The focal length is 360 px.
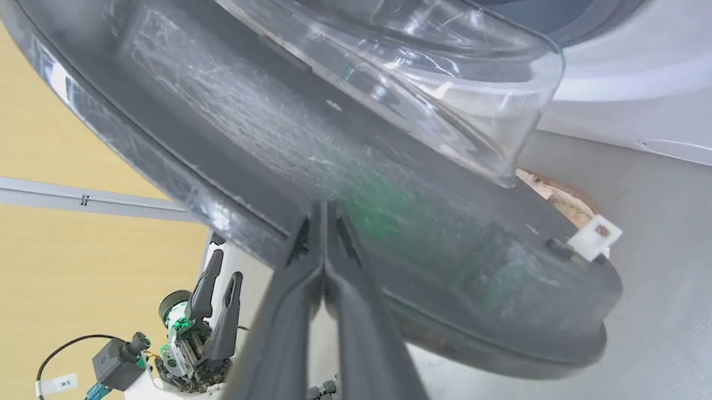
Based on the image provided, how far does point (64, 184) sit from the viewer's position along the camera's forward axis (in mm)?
856

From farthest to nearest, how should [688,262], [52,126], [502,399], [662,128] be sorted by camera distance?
[52,126] > [502,399] > [688,262] > [662,128]

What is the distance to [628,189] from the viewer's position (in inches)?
22.53

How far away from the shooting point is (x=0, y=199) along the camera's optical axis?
30.66 inches

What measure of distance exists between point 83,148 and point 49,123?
9.6 centimetres

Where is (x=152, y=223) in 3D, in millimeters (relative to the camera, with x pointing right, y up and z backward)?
(-613, -71, -1024)

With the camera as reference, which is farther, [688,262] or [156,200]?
[156,200]

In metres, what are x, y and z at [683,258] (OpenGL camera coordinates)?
(0.450, -0.081, -0.527)

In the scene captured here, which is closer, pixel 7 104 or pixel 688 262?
pixel 688 262

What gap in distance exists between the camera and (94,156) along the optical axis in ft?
2.883

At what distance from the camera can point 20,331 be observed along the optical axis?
860 millimetres

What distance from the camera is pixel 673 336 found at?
522 mm

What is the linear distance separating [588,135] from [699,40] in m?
0.332

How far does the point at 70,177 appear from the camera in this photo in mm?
859

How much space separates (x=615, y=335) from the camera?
56.2cm

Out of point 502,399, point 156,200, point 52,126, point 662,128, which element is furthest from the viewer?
point 156,200

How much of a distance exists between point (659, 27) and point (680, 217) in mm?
386

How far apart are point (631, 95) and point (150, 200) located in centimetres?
108.1

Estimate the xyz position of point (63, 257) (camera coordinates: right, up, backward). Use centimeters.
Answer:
(-80.8, -16.0, -90.3)

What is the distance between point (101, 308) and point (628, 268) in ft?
4.172

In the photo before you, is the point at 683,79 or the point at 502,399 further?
the point at 502,399

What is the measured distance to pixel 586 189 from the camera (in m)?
0.603

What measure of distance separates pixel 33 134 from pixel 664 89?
1.155m
